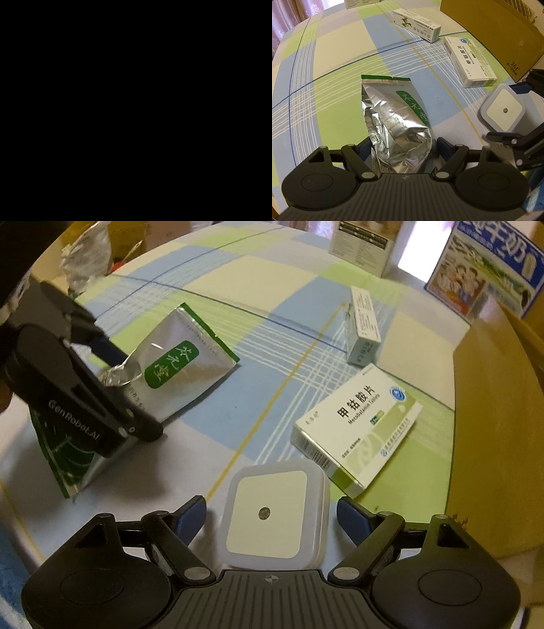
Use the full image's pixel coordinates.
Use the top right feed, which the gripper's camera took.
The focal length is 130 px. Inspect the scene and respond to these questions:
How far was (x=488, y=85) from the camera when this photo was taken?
202 mm

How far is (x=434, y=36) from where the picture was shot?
23.2 cm

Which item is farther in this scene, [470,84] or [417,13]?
[417,13]

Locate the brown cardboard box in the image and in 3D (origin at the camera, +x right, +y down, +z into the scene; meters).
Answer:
(489, 30), at (0.203, -0.189, 0.214)

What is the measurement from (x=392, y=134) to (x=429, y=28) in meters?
0.219

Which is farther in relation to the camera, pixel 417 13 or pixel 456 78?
pixel 417 13

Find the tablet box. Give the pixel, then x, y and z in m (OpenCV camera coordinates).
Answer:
(467, 62), at (0.109, -0.081, 0.196)

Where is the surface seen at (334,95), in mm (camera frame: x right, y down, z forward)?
(-119, -22, 189)

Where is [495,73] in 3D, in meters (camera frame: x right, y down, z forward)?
(0.200, -0.078, 0.223)

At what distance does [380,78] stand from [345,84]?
0.287ft

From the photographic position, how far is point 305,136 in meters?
0.158

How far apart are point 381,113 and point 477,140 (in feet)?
0.470

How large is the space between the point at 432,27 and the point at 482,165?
9.76 inches

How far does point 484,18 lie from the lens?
0.204 metres

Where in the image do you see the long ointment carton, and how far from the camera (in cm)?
[416,25], 23.4 cm

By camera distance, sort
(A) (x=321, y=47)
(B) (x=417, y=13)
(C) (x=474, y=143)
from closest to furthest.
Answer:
(C) (x=474, y=143), (A) (x=321, y=47), (B) (x=417, y=13)

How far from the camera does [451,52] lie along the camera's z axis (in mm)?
217

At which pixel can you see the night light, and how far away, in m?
[503, 110], 0.143 m

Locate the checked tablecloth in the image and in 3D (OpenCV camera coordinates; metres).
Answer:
(328, 88), at (-0.138, -0.036, 0.194)

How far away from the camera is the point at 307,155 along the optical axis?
5.76 inches

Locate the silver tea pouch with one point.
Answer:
[396,122]

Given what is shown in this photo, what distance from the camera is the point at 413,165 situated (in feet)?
0.378

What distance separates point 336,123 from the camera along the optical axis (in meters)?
0.170
